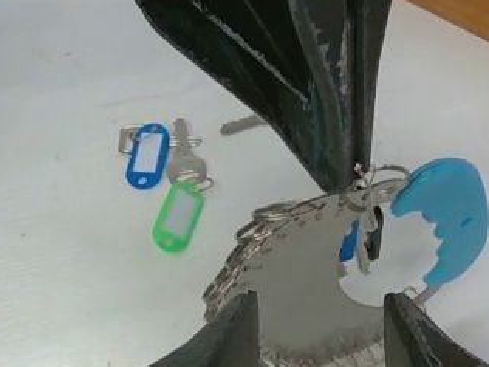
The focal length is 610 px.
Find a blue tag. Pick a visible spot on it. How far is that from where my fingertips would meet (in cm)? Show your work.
Where the fingertips would meet: pixel (321, 304), depth ≈ 14.9 cm
Blue tag: pixel (149, 155), depth ≈ 39.0 cm
Forward = object depth - fingertip depth = 39.0 - 14.9 = 24.1 cm
Right of the fingertips ≈ -11.4 cm
Down from the fingertips ≈ -6.9 cm
Straight-line distance = sqrt(forward^2 + right^2 + down^2) = sqrt(24.1^2 + (-11.4)^2 + (-6.9)^2) = 27.5 cm
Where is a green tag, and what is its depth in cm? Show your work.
Location: (177, 222)
Edges: (159, 210), (196, 224)
Size in pixels = sqrt((196 - 159)^2 + (224 - 210)^2) = 40 px
Physical size ≈ 2.3 cm
Depth = focal length * physical size / size in pixels = 610 * 2.3 / 40 = 35.1 cm
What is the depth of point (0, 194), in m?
0.372
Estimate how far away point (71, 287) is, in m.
0.346
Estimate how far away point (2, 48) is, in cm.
43.0
